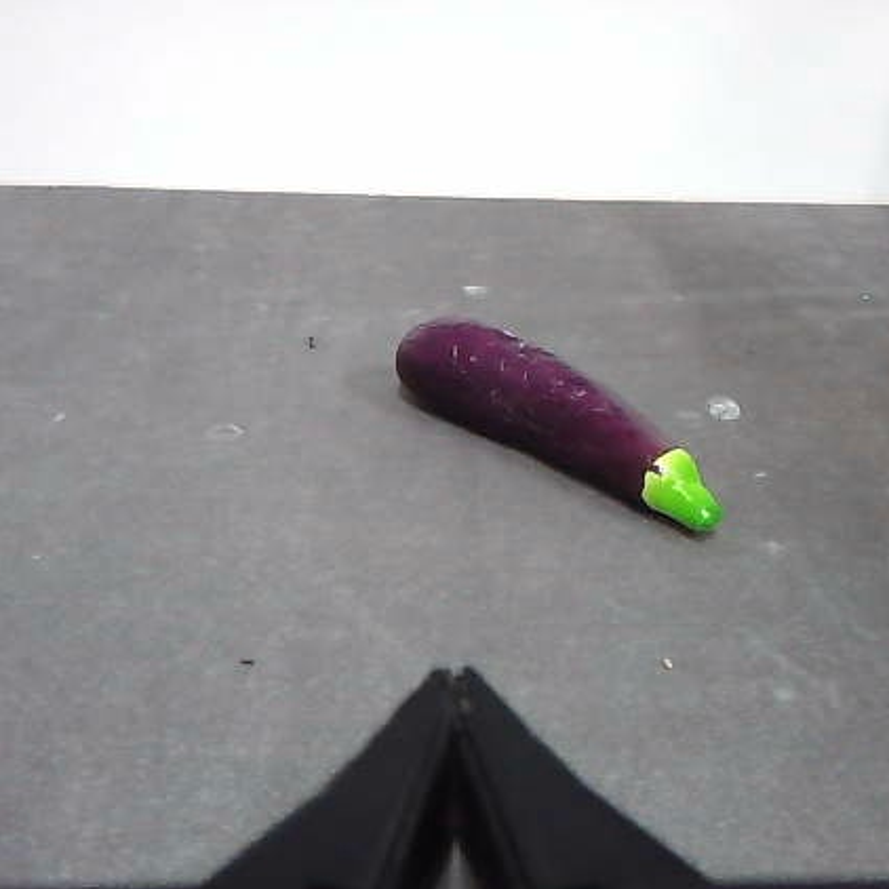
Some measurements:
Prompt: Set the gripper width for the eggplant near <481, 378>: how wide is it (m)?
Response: Approximately 0.039 meters.

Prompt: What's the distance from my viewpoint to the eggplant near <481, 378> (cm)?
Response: Approximately 40.6 centimeters.

